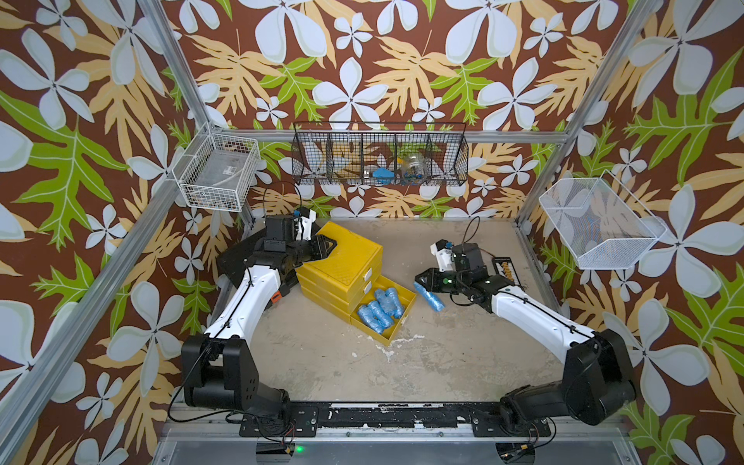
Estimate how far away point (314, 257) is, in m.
0.753
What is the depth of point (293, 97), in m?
0.870
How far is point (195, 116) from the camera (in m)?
0.885
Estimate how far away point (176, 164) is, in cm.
78.8
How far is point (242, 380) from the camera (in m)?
0.431
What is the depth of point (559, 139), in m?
0.957
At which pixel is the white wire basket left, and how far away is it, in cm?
(214, 169), 87.1 cm
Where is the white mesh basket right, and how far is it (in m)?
(580, 208), 0.913 m
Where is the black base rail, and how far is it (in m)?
(432, 419), 0.766 m
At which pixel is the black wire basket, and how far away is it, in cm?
(345, 152), 98.2 cm
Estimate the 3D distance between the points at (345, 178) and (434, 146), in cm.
35.4
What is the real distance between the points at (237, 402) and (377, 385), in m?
0.473
